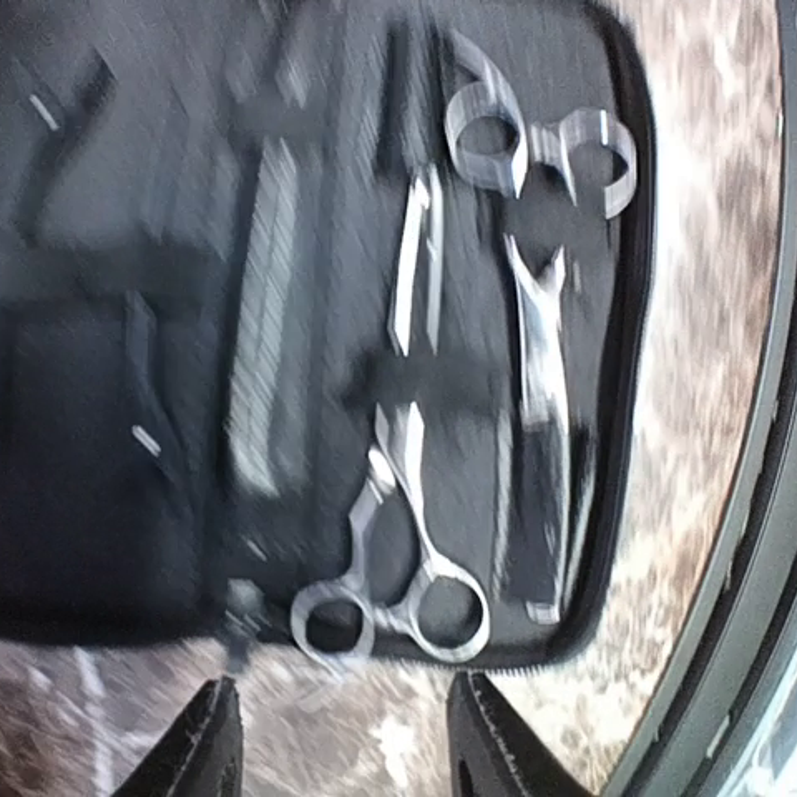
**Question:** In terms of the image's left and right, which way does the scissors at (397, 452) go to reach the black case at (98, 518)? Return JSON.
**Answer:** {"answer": "left"}

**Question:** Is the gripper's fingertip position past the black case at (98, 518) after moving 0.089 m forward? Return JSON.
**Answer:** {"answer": true}

